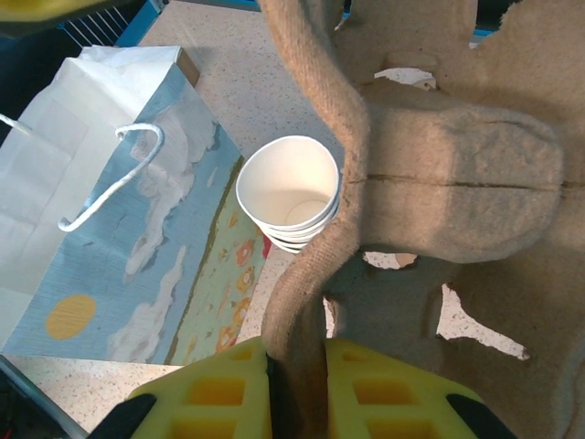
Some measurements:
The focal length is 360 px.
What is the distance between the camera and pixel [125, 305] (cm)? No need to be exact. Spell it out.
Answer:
Twenty-six centimetres
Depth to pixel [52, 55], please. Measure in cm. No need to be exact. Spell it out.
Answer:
Sixty-six centimetres
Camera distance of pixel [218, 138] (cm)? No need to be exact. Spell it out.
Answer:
Thirty-one centimetres
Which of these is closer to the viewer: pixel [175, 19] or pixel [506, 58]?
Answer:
Pixel [506, 58]
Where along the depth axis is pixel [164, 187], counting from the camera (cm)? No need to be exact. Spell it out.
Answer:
Twenty-seven centimetres
